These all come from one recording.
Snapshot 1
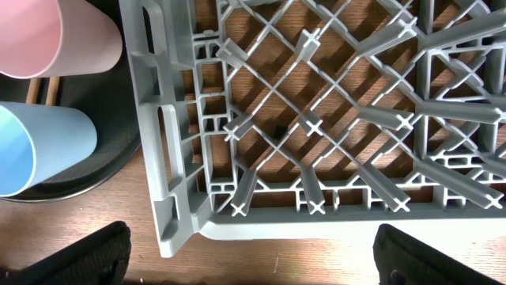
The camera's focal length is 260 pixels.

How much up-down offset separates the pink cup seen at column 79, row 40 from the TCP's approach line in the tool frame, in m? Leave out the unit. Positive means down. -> -0.061
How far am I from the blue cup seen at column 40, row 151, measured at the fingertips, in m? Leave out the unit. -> 0.196
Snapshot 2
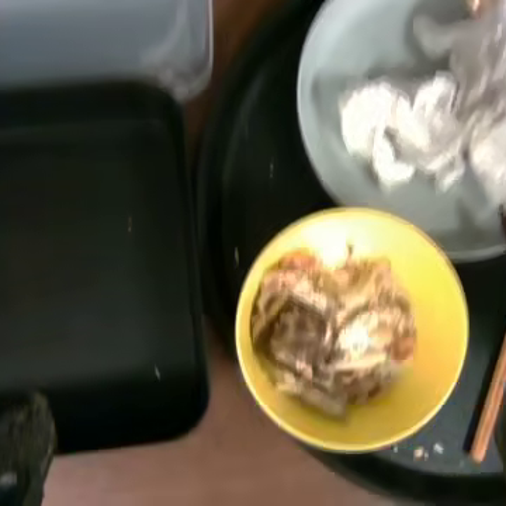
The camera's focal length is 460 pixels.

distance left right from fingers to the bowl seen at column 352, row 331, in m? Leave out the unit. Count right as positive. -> 0.041
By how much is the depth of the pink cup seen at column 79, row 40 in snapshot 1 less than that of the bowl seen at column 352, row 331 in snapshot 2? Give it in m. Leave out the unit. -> 0.064
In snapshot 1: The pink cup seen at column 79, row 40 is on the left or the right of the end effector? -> left
